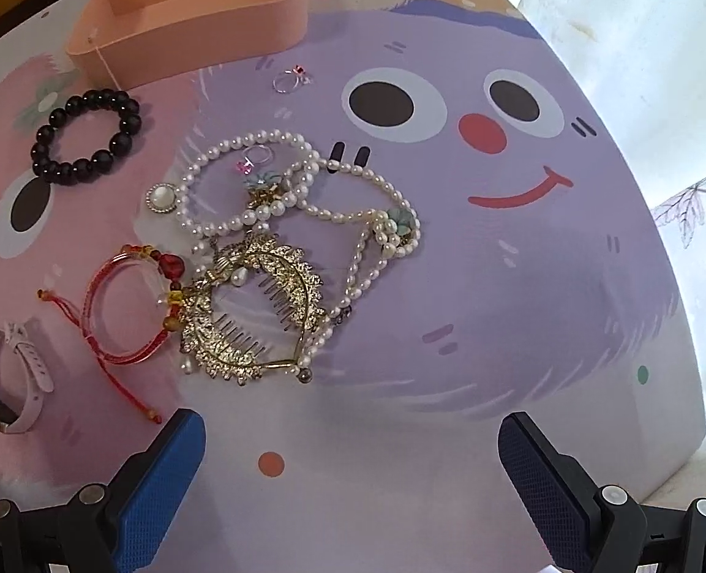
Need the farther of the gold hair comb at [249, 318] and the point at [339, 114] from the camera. The point at [339, 114] is farther.
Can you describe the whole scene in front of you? Assorted jewellery lies on a table printed with cartoon faces, including a black beaded loop, a red cord bracelet, strings of pearl-like beads, small rings and ornate gold-coloured pieces with comb teeth. A peach container stands at the top edge, and part of a pale pink watch-like strap shows on the left. Pale fabric hangs on the right, and your two gripper fingers are open at the bottom.
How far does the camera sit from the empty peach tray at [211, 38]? Estimated at 21.3 centimeters.
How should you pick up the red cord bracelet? Grip it gently by its band and lift slowly, keeping the loose cord ends from snagging on the other jewellery.
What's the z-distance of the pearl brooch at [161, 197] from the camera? Close to 20.5 centimeters.
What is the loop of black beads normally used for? Wearing around the wrist
